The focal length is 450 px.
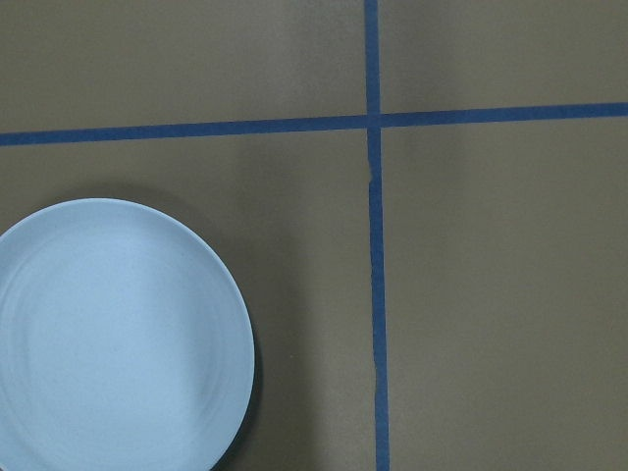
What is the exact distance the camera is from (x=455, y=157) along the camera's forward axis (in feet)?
1.111

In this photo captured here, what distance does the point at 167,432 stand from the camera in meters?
0.350

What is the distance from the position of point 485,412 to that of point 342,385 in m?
0.108

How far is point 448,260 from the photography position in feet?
1.114

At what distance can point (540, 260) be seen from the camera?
33.6 cm

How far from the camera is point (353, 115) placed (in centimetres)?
34.3

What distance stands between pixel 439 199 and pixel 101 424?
0.313 metres

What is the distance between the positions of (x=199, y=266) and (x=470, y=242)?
0.203 metres

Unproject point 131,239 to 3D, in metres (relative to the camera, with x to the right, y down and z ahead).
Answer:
(-0.140, 0.005, 0.348)

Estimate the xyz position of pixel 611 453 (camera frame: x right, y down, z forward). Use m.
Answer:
(0.220, 0.163, 0.334)

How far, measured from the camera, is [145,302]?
1.153 ft

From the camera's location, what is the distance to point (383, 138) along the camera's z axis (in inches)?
13.45

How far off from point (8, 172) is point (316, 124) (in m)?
0.248

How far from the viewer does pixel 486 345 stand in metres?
0.339

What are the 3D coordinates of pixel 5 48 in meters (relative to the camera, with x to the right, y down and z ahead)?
(-0.246, -0.147, 0.358)

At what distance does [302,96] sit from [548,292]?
235mm

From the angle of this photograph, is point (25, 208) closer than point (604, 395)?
No

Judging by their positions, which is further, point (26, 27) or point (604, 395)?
point (26, 27)

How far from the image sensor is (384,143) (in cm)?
34.2

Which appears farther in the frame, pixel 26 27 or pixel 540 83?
pixel 26 27

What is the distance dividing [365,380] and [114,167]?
10.02 inches
